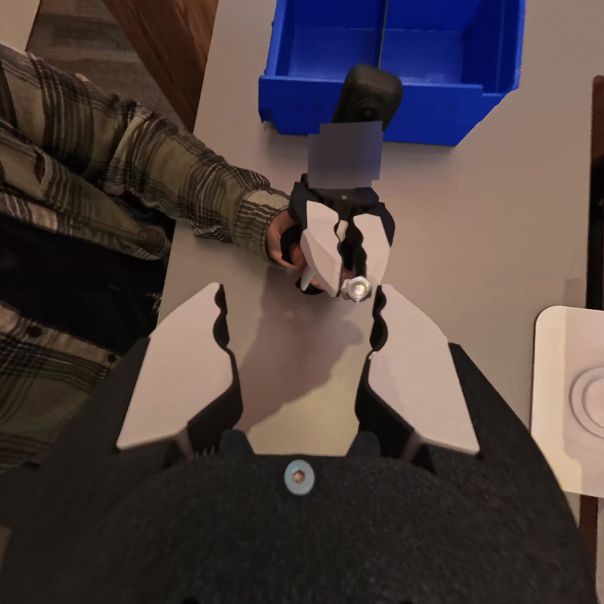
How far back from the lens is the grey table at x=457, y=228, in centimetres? 35.7 cm, roughly.
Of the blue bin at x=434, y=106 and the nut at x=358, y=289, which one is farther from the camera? Farther: the blue bin
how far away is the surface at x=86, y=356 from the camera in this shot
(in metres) Depth: 0.299 m.
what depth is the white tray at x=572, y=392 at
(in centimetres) Maybe 31.8 cm.
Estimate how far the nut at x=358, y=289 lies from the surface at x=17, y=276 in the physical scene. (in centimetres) approx 34.0 cm
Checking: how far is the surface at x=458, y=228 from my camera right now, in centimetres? Somewhere near 35.7 cm.
